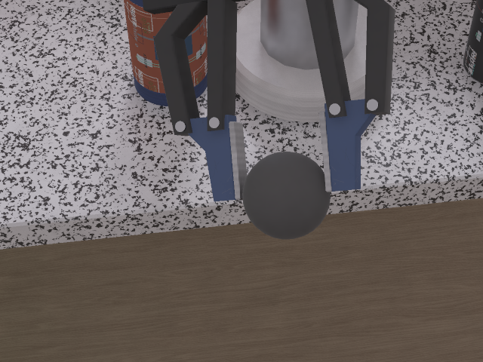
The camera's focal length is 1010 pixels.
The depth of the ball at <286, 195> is 15.5 in.
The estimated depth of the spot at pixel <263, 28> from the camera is 31.2 in.
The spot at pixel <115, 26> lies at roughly 34.4 in from the camera.
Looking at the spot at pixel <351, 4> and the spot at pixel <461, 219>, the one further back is the spot at pixel <461, 219>.
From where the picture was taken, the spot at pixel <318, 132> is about 31.2 in away.
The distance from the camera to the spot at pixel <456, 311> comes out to 68.5 in.
